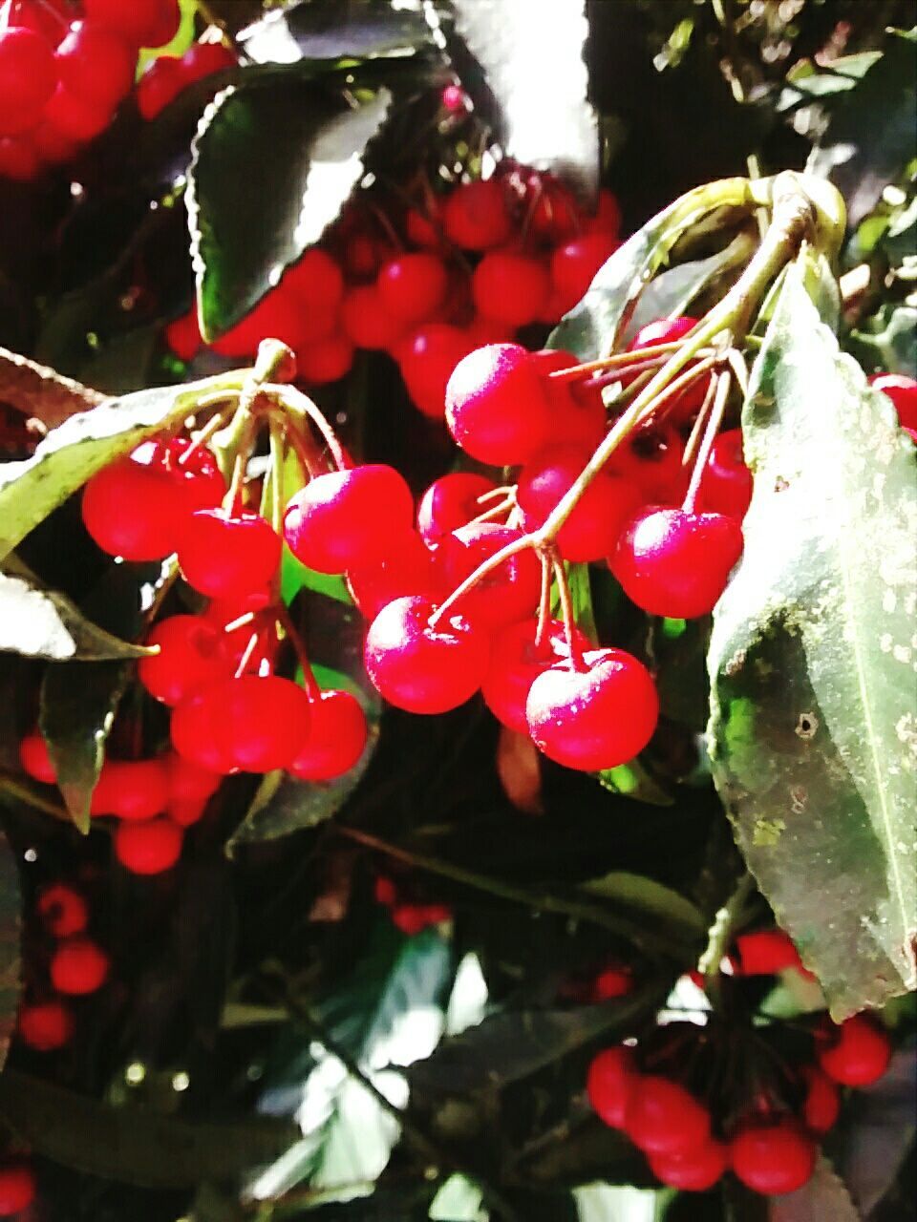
**Question:** Can the hand, opened 3in, get around the cluster of red berries @ (428, 282)? Answer yes or no.
**Answer:** yes

**Question:** Distance of the cluster of red berries @ (428, 282) from the lens, in inches? A rough figure will do. Leave out the unit.
**Answer:** 6

